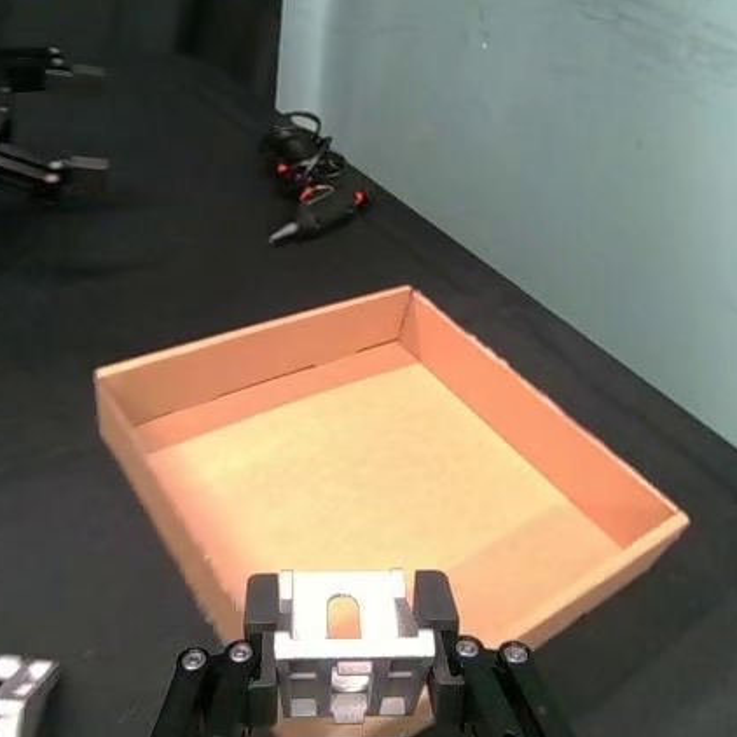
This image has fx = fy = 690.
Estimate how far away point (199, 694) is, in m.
0.130
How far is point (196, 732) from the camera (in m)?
0.123
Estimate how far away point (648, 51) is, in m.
0.658
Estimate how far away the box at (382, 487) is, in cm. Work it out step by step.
Real size ≈ 21.3 cm
Opposite edges: (166, 546), (588, 433)
Size in the image = √((588 − 166)² + (546 − 433)²) = 437 px
Depth = focal length × real size ÷ size in the image = 690 × 21.3 ÷ 437 = 33.6 cm
